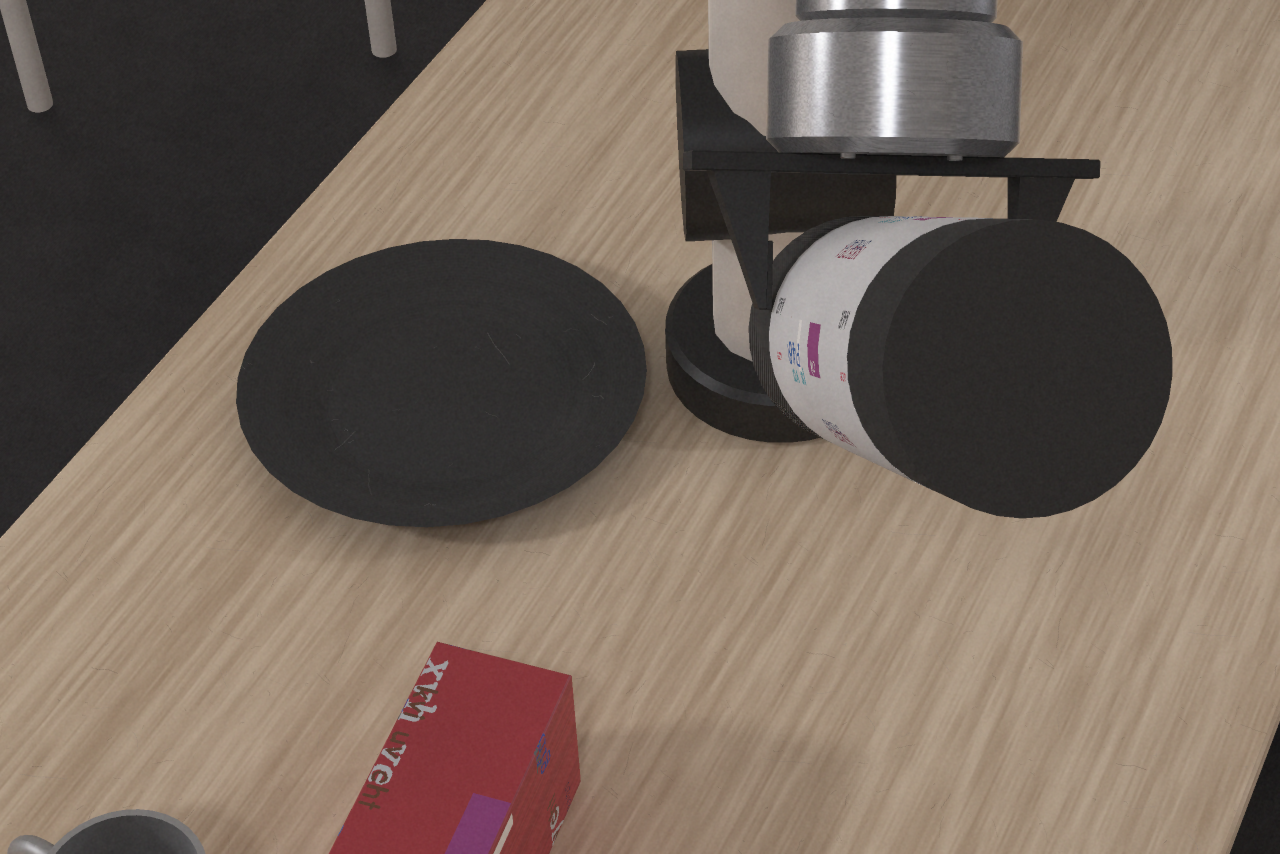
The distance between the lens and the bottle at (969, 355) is 58.7 cm.
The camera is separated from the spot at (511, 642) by 112.9 cm.
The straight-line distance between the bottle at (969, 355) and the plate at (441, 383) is 69.0 cm.
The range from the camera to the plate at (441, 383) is 125.0 cm.
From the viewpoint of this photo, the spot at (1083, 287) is 58.9 cm away.
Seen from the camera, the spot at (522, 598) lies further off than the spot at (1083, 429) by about 55.6 cm.
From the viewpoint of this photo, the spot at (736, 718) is 109.3 cm away.
